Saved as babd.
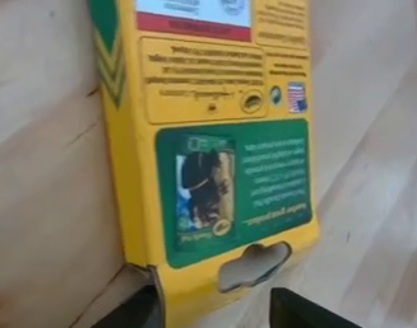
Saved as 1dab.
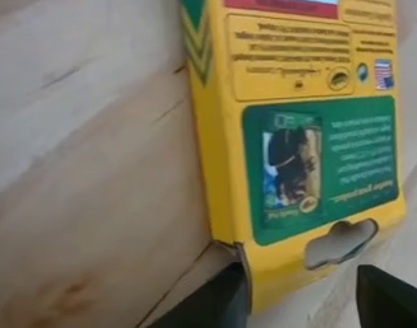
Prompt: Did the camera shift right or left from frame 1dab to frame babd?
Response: right

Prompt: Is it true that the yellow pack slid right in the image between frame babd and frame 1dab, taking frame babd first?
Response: yes

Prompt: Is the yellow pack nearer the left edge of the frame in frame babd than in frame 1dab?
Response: yes

